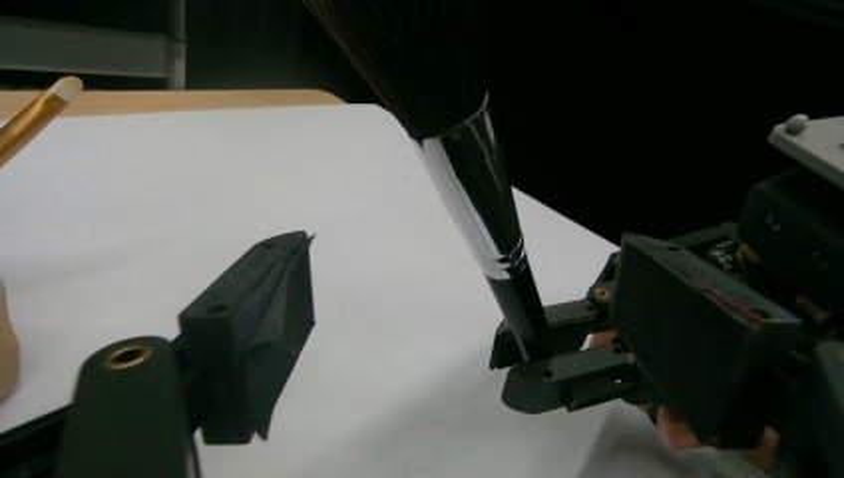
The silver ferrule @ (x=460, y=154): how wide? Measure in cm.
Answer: Around 1.3 cm across.
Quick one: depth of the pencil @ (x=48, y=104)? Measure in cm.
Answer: It's about 14.2 cm away.
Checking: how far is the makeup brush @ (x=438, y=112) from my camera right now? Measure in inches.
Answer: The camera is 2.8 in from the makeup brush @ (x=438, y=112).
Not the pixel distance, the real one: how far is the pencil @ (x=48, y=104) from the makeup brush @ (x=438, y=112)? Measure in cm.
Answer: Roughly 14.7 cm in a straight line.
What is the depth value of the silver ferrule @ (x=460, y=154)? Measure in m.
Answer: That's 0.077 m.
